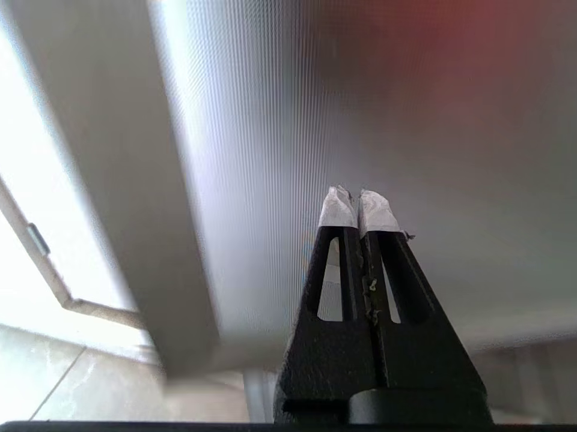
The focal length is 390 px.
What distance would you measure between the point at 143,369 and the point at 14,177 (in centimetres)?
64.3

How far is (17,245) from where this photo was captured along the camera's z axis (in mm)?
989

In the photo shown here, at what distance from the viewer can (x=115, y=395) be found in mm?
1135

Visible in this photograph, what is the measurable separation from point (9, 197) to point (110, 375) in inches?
23.09

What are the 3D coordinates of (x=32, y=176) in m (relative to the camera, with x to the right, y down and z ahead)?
(-0.529, -0.083, 0.848)

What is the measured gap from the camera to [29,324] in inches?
49.43

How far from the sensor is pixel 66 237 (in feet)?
3.155

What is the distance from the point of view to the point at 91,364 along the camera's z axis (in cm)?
120.3

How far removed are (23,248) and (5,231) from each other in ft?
0.177

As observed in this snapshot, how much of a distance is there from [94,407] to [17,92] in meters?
0.849

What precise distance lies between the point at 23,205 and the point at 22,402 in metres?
0.592

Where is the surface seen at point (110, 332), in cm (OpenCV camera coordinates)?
(-50.6, 33.5, 115.0)

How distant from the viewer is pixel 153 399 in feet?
3.679

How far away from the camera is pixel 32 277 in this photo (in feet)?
3.516

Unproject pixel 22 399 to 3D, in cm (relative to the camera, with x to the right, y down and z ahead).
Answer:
(-73.5, 51.0, 113.1)

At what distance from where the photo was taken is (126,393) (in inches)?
44.89

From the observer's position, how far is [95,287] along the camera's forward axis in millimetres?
1076
